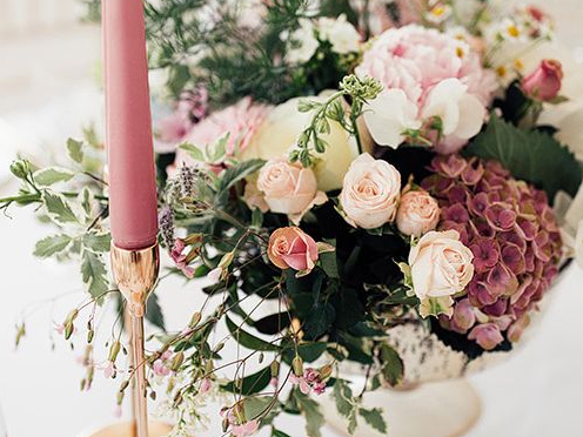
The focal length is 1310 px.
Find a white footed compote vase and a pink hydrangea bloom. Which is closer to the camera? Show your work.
White footed compote vase: at (419, 391), depth ≈ 92.5 cm
Pink hydrangea bloom: at (496, 246), depth ≈ 77.0 cm
Comparison: 77.0 < 92.5
Answer: pink hydrangea bloom
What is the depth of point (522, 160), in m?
0.836
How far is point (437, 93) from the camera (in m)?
0.790
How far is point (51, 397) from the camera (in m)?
0.934
